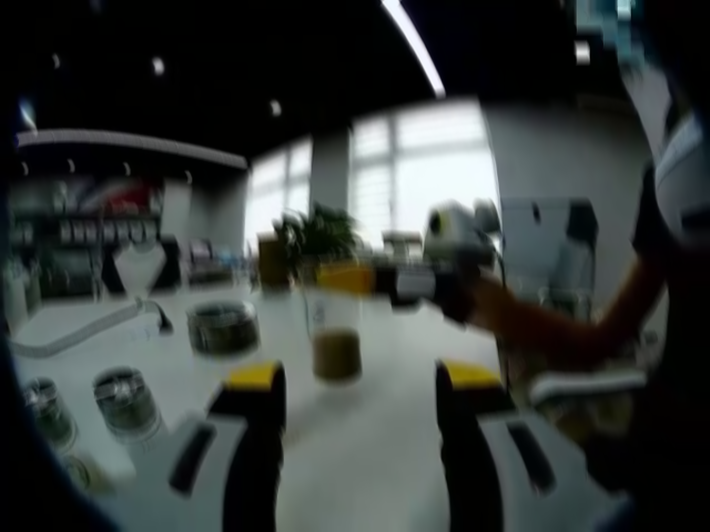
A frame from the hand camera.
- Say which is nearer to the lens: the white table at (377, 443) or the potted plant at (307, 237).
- the white table
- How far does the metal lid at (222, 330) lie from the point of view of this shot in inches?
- 4.8 inches
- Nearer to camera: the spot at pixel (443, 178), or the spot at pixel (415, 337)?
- the spot at pixel (415, 337)
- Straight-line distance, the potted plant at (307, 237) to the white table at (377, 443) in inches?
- 33.6 inches
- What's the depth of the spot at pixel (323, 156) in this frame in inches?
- 114.8 inches
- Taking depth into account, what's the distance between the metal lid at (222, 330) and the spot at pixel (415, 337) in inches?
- 14.9 inches
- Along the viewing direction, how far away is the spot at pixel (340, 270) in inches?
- 7.3 inches
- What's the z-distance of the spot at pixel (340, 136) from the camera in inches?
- 109.2 inches
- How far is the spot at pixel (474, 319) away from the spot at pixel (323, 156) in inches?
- 124.2 inches
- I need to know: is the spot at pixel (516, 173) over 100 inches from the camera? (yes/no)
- no
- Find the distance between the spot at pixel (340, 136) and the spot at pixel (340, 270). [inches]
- 122.2 inches
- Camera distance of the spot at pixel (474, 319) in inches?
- 8.9 inches
